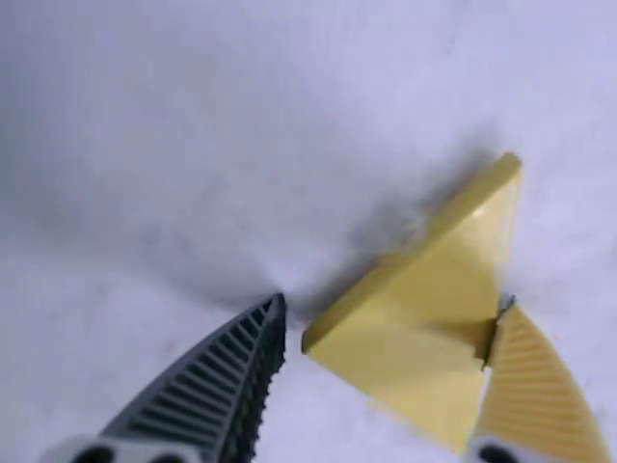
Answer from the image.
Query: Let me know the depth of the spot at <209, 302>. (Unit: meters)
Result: 0.117 m
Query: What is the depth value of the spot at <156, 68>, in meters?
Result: 0.089 m
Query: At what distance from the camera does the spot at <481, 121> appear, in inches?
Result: 3.6 in
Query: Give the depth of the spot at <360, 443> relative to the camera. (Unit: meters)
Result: 0.143 m
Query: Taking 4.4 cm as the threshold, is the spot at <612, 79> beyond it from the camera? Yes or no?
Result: yes
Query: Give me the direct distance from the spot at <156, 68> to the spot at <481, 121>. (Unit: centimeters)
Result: 6.8 cm
